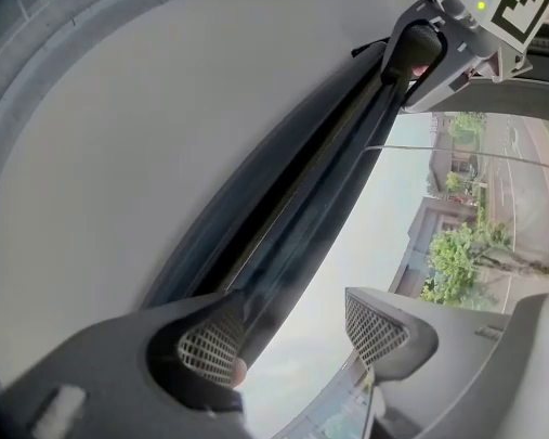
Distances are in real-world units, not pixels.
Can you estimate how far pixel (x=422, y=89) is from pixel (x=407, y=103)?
approx. 2 cm
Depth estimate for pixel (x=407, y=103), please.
approx. 11 cm
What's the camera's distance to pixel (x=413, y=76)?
approx. 11 cm
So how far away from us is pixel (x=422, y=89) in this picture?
approx. 9 cm
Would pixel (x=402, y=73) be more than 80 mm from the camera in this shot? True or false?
true
